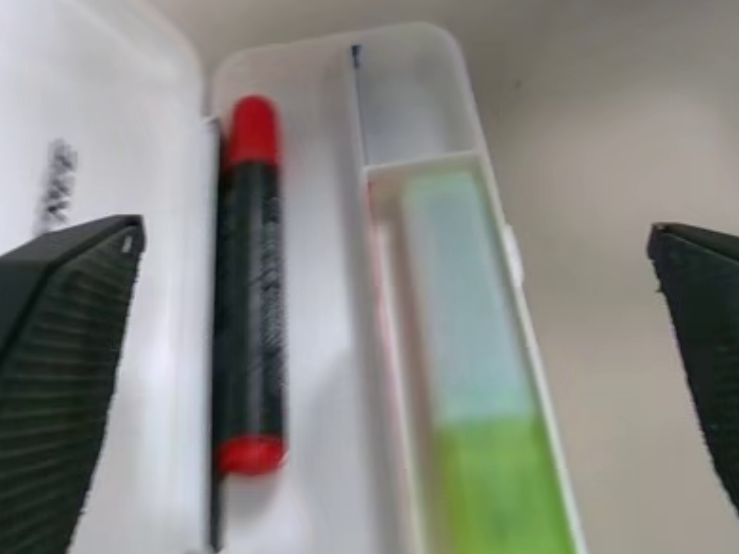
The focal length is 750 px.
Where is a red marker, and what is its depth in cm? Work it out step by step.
Pixel: (251, 403)
Endpoints: (216, 286), (281, 286)
Apparent span = 281 - 216 = 65 px
Real span ≈ 1.9 cm
Depth = focal length × real span / apparent span = 750 × 1.9 / 65 = 21.9 cm
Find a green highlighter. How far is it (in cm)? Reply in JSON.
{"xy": [504, 503], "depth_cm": 18.0}
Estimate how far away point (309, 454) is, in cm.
20.0
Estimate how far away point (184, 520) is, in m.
0.191
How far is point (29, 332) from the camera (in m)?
0.068
